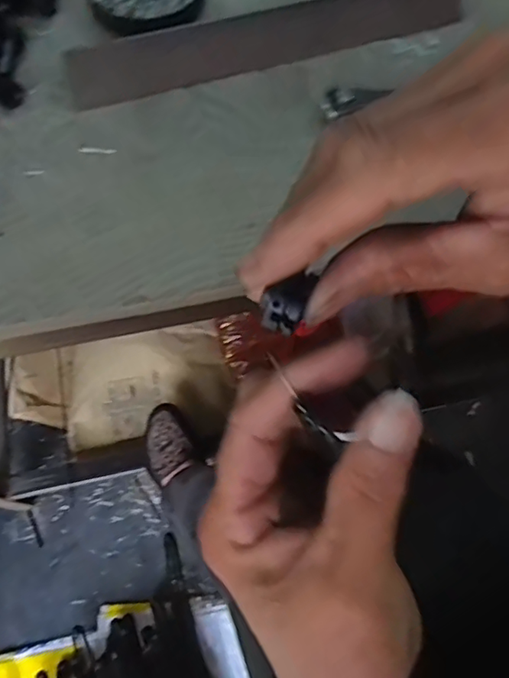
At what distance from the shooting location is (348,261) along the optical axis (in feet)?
0.46

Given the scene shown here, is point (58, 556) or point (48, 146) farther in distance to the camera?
point (58, 556)

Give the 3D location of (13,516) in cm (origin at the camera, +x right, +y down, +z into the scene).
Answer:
(-45.5, 33.5, 105.6)

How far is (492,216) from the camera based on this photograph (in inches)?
5.32

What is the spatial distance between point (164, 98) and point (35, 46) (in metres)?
0.10

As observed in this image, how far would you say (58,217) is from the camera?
332mm

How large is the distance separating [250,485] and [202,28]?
357 mm

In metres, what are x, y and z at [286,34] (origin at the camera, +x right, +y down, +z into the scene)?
(0.024, -0.222, 0.394)

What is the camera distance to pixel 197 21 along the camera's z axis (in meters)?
0.40

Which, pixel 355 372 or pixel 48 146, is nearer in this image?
pixel 355 372

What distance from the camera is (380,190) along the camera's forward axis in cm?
11.8

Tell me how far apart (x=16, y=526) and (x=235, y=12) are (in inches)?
38.54

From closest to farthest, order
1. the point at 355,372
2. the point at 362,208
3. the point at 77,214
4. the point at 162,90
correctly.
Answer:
the point at 362,208 < the point at 355,372 < the point at 77,214 < the point at 162,90

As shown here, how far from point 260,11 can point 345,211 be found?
353mm

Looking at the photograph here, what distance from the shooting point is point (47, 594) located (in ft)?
3.28

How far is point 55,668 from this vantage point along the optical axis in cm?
94.0

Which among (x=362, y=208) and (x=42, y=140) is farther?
(x=42, y=140)

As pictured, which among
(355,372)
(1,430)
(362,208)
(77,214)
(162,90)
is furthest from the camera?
(1,430)

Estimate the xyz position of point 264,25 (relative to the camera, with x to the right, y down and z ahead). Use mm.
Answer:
(8, -231, 398)

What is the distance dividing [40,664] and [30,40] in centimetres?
97.1

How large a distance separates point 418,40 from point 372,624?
0.38 m

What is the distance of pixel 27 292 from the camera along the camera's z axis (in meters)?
0.31

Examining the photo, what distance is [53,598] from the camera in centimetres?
99.4
